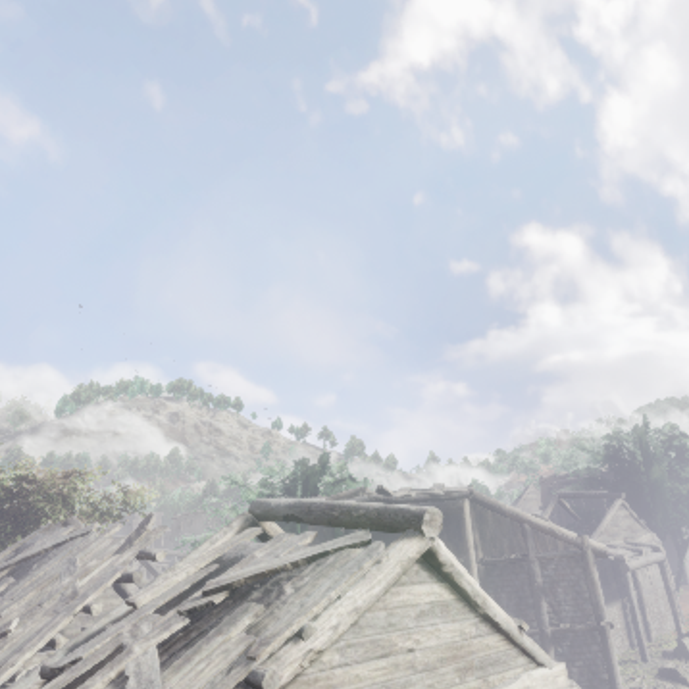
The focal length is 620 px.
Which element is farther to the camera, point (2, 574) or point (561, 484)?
point (561, 484)

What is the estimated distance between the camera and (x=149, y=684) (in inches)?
306

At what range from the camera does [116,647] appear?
924 centimetres

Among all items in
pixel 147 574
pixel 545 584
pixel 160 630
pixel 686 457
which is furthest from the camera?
pixel 147 574

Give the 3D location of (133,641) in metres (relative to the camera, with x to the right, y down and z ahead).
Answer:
(-2.75, 4.08, 9.11)

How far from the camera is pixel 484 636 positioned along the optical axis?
10.3m

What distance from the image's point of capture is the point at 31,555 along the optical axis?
17238mm

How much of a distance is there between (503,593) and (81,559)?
1786cm

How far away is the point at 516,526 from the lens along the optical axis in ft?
89.2

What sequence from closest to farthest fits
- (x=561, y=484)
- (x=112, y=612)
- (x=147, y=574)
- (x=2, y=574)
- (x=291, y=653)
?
1. (x=291, y=653)
2. (x=112, y=612)
3. (x=2, y=574)
4. (x=561, y=484)
5. (x=147, y=574)

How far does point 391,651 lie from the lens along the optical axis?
8.86 m

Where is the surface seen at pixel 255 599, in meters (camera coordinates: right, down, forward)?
(-1.15, 3.61, 9.10)

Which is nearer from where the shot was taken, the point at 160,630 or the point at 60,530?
the point at 160,630

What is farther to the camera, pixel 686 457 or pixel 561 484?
pixel 561 484

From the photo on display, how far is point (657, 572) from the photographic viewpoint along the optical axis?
37.8 metres

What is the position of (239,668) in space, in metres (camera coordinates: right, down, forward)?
(-1.11, 3.74, 7.49)

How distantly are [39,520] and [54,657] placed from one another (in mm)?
15397

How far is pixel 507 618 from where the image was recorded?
10646mm

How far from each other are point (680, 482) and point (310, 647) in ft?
148

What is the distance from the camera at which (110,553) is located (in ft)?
48.8

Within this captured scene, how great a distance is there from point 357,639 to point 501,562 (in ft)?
66.7

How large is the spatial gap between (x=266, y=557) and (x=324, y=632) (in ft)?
8.39

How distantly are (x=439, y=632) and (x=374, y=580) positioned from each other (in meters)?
1.88
